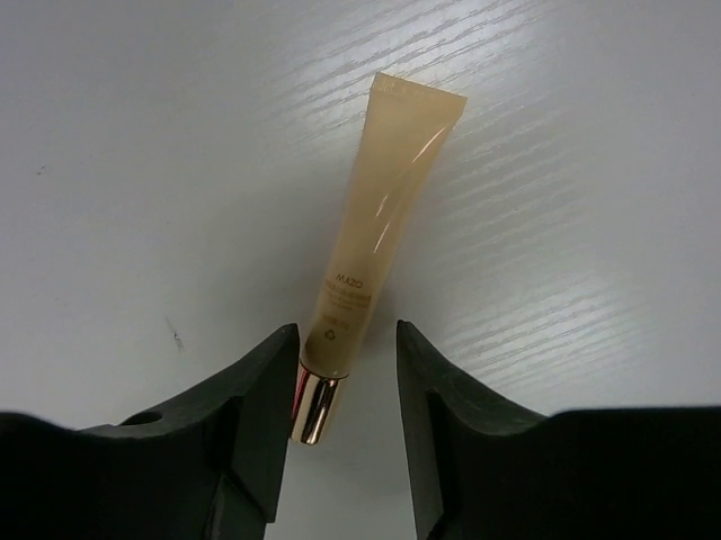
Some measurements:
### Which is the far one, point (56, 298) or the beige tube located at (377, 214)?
Point (56, 298), it's more distant.

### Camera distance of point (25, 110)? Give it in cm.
16 centimeters, roughly.

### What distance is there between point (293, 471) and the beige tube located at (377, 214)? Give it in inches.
It comes to 5 inches.

